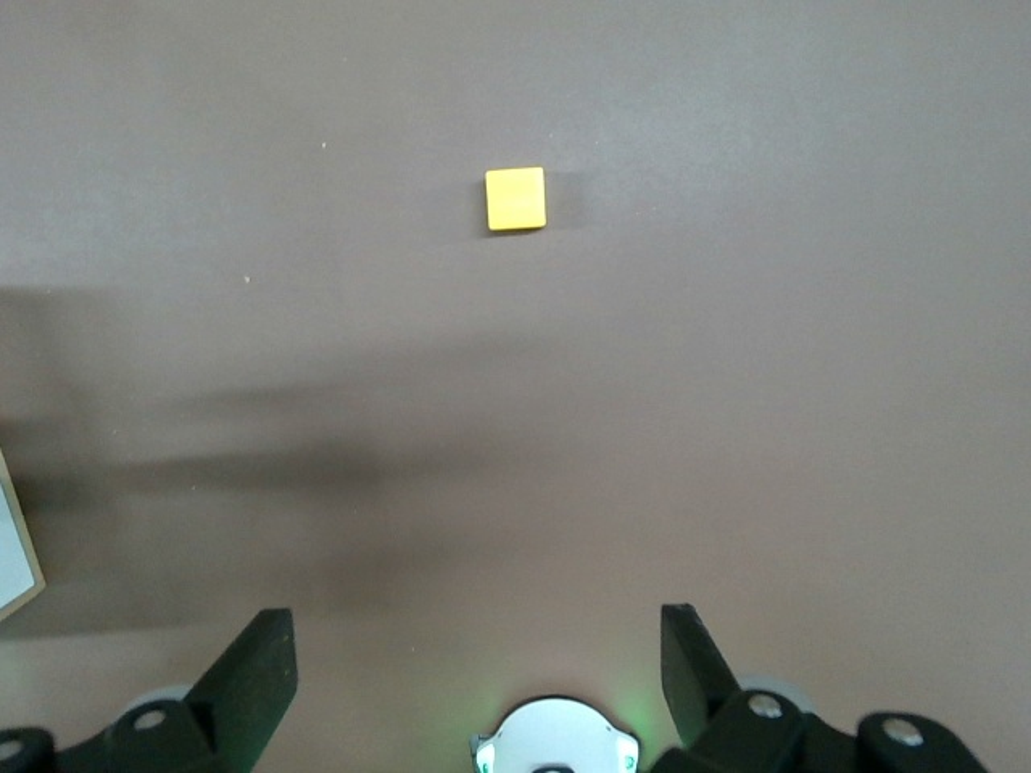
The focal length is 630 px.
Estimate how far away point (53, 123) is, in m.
0.58
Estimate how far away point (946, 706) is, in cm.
69.5
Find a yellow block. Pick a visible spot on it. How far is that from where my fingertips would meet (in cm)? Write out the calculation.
Where the fingertips would meet: pixel (478, 616), depth ≈ 16.4 cm
Yellow block: pixel (513, 189), depth ≈ 54.6 cm
Forward = object depth − fingertip depth = 54.6 − 16.4 = 38.2 cm
Right of the fingertips ≈ 0.5 cm
Down from the fingertips ≈ -23.5 cm
Distance = √(forward² + right² + down²) = √(38.2² + 0.5² + (-23.5)²) = 44.9 cm
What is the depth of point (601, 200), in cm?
57.5
